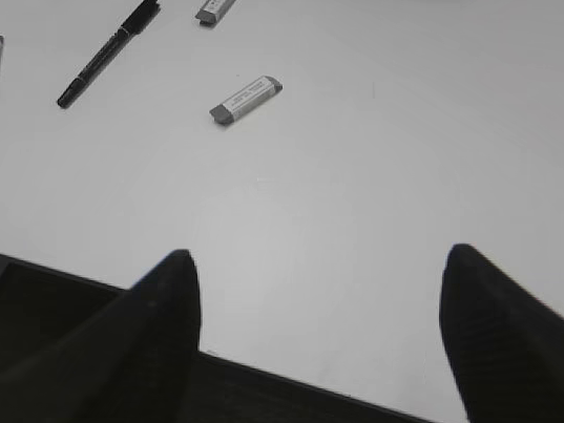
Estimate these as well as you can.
(1) Need to move the gripper toward the eraser at 260,89 — which way sideways should it go?
Solution: Left
(2) For the pen at 142,15 to reach the eraser at 260,89, which vertical direction in the image does it need to move?
Solution: Down
(3) Is it true that advancing the gripper 100 millimetres would make its fingertips overshoot the eraser at 260,89? Return a boolean.
Solution: False
(4) So in this shot, is the pen at 142,15 right or left of the eraser at 260,89?
Solution: Left
(5) After the gripper moves 200 millimetres in its pointing direction, are the fingertips beyond the point level with the pen at 142,15? Return a boolean.
Solution: False
